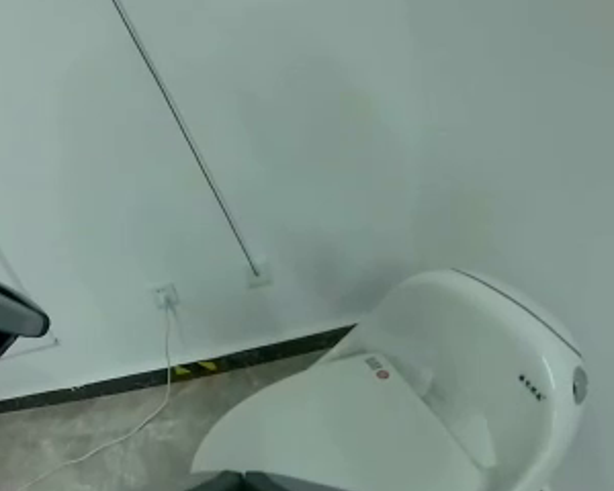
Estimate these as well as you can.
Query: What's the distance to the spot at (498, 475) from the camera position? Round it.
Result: ~13 inches
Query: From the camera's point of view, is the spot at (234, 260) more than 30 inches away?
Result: Yes
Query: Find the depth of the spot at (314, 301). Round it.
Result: ~47 inches
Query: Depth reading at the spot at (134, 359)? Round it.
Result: ~42 inches
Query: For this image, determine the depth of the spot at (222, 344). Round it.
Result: ~45 inches
